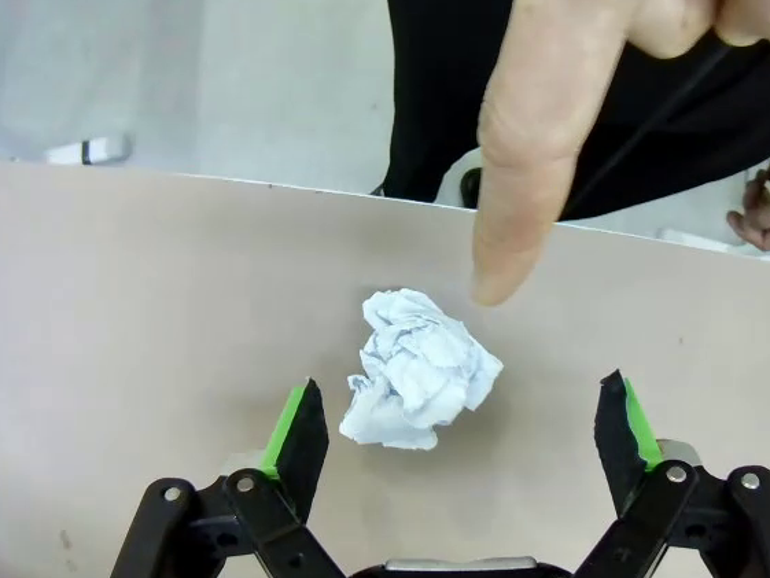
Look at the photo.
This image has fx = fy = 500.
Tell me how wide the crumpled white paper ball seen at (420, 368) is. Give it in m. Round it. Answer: Measured across, the crumpled white paper ball seen at (420, 368) comes to 0.05 meters.
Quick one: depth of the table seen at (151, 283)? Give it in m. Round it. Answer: The table seen at (151, 283) sits 0.18 meters from the camera.
